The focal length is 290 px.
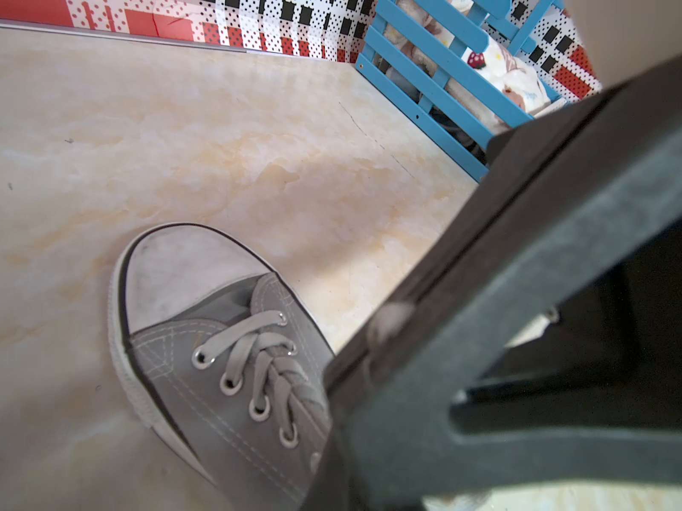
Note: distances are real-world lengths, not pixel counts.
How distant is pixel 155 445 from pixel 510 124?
447 millimetres

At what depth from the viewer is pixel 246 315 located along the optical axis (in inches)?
5.63

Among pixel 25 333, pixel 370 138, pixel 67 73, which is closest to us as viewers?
pixel 25 333

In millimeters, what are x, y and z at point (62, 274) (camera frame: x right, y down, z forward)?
(-151, 9, 166)

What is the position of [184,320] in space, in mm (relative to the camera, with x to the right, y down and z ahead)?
(-70, 28, 135)

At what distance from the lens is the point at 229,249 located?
6.58 inches

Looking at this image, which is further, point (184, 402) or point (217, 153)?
point (217, 153)

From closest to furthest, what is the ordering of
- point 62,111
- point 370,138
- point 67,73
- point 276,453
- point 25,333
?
point 276,453 → point 25,333 → point 62,111 → point 67,73 → point 370,138

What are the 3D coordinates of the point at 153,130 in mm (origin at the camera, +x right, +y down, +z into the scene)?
(-153, -97, 245)

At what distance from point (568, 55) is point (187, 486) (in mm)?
769

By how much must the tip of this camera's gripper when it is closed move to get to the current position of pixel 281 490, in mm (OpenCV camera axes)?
(-28, 31, 12)

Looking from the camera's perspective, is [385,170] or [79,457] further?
[385,170]

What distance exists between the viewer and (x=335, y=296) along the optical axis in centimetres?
22.0

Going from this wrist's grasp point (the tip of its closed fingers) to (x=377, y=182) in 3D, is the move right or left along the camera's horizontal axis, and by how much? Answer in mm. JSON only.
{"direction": "right", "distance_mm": 35}

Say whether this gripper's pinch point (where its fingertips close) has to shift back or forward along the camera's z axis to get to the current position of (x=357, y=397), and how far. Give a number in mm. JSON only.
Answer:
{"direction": "back", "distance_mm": 55}

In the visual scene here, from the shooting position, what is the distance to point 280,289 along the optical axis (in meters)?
0.164

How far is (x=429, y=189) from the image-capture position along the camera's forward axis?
354 mm

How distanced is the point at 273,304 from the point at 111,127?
0.652 feet

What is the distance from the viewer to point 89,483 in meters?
0.128

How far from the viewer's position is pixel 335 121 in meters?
0.361

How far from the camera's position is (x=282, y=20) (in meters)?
0.427

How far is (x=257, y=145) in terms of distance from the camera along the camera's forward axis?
281mm

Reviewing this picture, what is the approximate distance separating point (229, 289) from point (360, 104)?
35.3 centimetres

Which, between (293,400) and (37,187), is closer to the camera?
(293,400)

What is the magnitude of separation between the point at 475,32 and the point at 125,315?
0.445 m

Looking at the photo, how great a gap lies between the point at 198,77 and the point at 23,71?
12.7cm

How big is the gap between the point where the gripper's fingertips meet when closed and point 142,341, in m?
0.098
